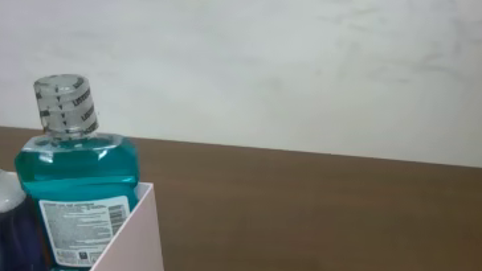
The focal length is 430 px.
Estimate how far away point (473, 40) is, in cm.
53.7
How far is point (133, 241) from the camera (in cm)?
29.5
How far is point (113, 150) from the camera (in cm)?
28.5
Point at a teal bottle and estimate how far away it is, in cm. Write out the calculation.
Location: (74, 163)
Edge pixels: (30, 195), (137, 161)
Size in pixels = sqrt((137 - 30)^2 + (195 - 161)^2) = 112 px
Physical size: about 7.5 cm
Depth = focal length * physical size / size in pixels = 430 * 7.5 / 112 = 28.8 cm
